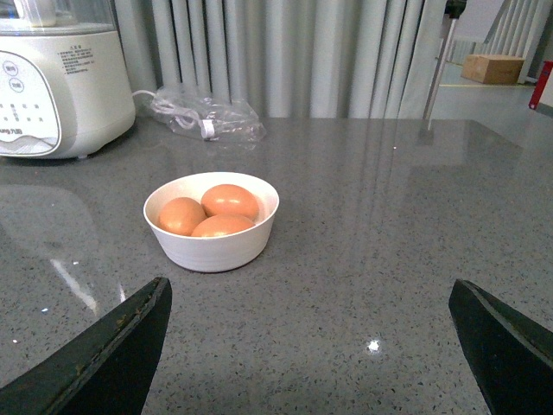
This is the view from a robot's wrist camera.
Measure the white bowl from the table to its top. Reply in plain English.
Its top is 4.6 cm up.

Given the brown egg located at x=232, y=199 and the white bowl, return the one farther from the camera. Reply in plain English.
The brown egg, by depth.

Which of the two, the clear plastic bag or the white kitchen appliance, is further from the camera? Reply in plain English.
Looks like the clear plastic bag.

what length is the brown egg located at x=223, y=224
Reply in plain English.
Roughly 4.9 cm.

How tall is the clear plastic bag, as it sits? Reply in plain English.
Its top is 5.5 cm up.

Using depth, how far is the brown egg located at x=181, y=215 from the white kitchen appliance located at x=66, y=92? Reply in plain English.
roughly 28.6 cm

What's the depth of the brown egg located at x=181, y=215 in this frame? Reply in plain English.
30.0 cm from the camera.

